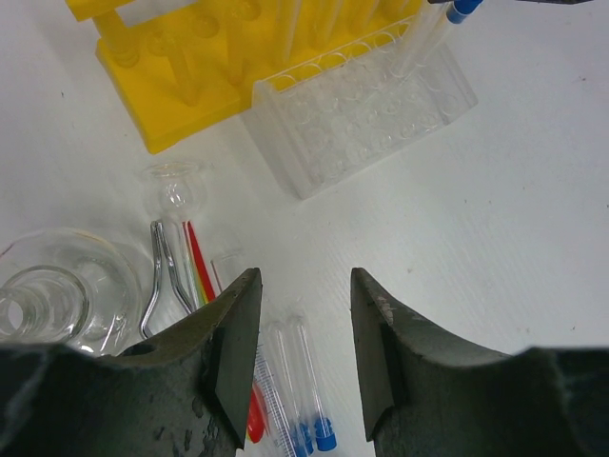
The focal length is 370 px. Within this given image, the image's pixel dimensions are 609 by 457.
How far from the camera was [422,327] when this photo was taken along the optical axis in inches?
3.43

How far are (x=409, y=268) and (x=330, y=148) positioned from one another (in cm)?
10.3

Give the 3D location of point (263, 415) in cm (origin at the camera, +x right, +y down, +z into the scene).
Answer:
(-3.0, 11.8, 23.2)

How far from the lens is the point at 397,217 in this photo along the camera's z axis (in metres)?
0.268

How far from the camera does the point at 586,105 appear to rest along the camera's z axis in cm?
31.0

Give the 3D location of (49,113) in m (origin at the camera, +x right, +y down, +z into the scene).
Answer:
(-0.166, -0.072, 0.233)

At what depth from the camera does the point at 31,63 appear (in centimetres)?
23.5

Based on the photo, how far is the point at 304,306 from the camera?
0.248 meters

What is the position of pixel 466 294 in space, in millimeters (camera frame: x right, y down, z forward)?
(114, 49, 270)

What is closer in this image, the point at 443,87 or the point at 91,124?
the point at 91,124

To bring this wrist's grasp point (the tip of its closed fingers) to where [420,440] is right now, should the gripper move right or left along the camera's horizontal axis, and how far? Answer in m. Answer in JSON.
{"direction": "right", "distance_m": 0.022}

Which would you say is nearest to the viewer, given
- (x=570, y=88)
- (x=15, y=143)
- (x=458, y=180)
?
(x=15, y=143)

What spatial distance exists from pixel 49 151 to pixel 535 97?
0.361 metres

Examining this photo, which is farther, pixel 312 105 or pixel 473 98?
pixel 473 98

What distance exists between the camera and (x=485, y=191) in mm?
283

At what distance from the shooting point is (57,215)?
8.92 inches

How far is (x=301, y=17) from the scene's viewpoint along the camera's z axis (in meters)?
0.258

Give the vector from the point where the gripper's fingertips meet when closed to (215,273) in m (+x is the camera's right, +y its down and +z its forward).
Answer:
(-0.059, 0.010, 0.090)

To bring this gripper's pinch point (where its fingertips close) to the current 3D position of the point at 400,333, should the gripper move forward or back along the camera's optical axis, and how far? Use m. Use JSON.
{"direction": "back", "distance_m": 0.066}

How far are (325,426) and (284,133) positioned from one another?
0.195m

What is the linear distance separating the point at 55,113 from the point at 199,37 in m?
0.104

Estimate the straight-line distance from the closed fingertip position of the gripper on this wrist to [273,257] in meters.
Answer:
0.101

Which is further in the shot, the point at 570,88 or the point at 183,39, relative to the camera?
the point at 570,88

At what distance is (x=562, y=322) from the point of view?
11.13 inches

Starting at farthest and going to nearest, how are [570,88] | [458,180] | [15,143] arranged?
1. [570,88]
2. [458,180]
3. [15,143]

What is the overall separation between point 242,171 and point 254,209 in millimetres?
27

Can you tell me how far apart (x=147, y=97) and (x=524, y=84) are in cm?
28.9
